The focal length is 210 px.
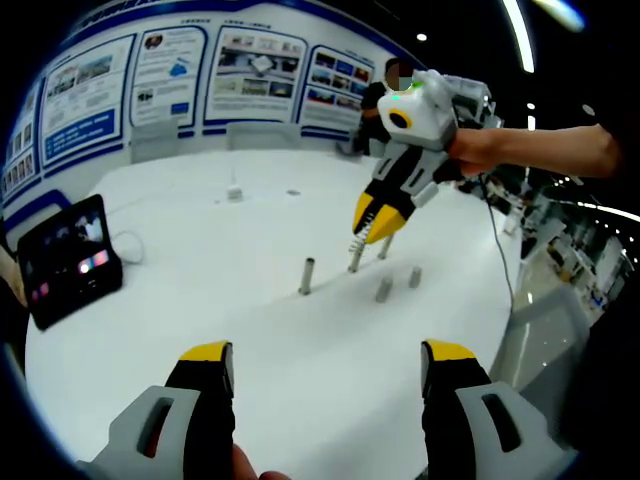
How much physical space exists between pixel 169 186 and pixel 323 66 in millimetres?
2246

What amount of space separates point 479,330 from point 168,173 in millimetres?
943

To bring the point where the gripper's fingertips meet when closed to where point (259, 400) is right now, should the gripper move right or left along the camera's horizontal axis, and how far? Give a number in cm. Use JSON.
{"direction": "left", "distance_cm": 6.5}

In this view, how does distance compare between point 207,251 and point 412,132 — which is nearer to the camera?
point 412,132

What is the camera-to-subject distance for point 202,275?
0.876 feet

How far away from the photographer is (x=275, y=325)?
0.234 m

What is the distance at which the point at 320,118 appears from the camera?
2.177m

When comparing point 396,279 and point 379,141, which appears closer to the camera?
point 396,279

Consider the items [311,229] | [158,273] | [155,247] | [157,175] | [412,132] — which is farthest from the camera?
[157,175]

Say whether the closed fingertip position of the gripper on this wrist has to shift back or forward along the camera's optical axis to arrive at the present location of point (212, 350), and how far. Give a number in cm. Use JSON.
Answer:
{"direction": "back", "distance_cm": 3.4}

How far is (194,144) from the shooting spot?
1577mm

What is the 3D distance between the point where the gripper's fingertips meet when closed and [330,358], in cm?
11.7

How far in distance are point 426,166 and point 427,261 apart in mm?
278

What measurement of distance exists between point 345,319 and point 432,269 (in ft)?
0.792

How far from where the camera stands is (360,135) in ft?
4.909

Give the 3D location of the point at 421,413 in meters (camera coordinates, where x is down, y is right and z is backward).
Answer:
(0.185, 0.108, -0.160)

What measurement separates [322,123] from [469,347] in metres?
2.566

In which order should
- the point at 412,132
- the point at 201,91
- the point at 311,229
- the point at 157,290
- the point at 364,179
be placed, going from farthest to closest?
the point at 201,91, the point at 364,179, the point at 311,229, the point at 157,290, the point at 412,132

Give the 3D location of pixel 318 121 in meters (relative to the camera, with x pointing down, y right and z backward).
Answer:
(-1.448, -0.059, -2.188)

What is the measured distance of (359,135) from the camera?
58.97 inches

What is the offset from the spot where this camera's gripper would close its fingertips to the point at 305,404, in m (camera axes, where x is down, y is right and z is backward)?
(0.095, -0.021, -0.047)

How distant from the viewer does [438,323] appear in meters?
0.276

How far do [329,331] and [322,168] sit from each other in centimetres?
73.6

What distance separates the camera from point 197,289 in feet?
0.808

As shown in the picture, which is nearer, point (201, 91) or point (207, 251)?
point (207, 251)

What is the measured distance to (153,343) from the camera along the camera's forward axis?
0.163 metres

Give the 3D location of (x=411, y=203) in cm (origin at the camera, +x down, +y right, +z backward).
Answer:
(-4.3, 9.1, -20.3)
